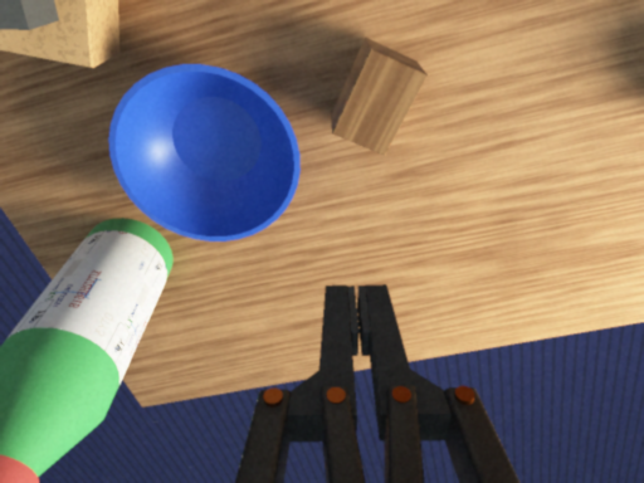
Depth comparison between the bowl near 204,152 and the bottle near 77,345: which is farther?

bowl

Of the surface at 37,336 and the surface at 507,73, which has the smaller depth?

surface at 37,336

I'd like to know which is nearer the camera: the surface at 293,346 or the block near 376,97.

block near 376,97

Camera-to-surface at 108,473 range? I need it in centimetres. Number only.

206.0

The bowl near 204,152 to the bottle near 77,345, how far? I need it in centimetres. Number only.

11.7

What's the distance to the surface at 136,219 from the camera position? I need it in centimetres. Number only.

28.6

